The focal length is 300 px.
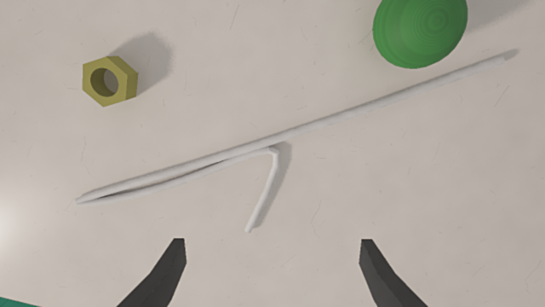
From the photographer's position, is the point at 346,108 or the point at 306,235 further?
the point at 306,235

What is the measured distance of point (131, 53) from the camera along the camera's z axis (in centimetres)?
22.8

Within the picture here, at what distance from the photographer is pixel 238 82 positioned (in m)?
0.231

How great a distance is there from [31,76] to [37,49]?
23 millimetres

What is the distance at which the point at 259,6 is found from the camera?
0.213 metres

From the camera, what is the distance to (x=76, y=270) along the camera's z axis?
0.299 metres

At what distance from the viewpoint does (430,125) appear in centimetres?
23.5

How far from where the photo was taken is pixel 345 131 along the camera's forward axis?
240mm

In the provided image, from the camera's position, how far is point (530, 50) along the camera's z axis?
214 mm

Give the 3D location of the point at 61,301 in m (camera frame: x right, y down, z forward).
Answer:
(-0.217, 0.152, 0.313)

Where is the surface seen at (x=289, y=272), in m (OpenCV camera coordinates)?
(0.016, 0.112, 0.287)

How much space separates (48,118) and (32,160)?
4.4 centimetres

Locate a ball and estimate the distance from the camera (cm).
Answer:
(418,31), 16.7 cm

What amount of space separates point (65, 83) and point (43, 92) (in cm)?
2.1

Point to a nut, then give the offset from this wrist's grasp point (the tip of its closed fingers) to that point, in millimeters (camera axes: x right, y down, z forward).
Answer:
(98, 83), offset (-131, -95, 97)

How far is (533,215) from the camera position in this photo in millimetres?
256

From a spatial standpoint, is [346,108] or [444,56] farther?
[346,108]

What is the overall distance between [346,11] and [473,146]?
144 millimetres
